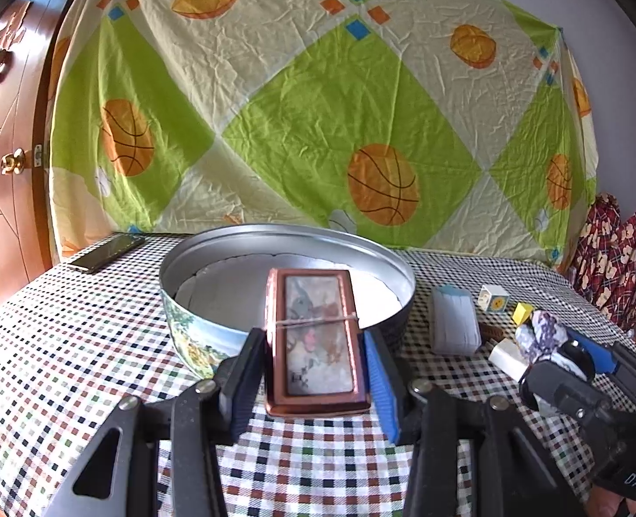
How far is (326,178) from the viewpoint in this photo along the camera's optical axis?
0.47 meters

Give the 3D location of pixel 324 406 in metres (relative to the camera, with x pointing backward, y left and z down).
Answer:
(-0.094, -0.003, 0.058)

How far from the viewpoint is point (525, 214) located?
1.743 ft

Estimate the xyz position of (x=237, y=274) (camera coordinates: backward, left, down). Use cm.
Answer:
(-34.4, 10.7, 2.1)

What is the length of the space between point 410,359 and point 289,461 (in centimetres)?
15.4

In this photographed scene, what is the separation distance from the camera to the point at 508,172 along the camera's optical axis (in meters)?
0.49

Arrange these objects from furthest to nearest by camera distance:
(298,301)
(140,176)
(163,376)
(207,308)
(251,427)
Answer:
1. (140,176)
2. (207,308)
3. (163,376)
4. (251,427)
5. (298,301)

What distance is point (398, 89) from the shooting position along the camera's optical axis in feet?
1.35

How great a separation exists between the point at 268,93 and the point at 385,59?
0.753 ft

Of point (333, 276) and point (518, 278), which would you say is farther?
point (518, 278)

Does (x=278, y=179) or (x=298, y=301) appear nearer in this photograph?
(x=298, y=301)

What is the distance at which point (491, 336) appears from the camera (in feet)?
0.84

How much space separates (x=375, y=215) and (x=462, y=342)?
331mm

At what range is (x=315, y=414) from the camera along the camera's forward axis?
0.312ft

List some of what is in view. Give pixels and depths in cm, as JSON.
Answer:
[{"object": "empty tin", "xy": [199, 332], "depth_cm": 15.9}, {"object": "framed case", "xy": [312, 341], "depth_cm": 11.0}]

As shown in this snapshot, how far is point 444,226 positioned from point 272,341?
538mm

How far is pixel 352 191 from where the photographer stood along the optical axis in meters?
0.49

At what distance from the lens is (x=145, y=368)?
17.7 centimetres
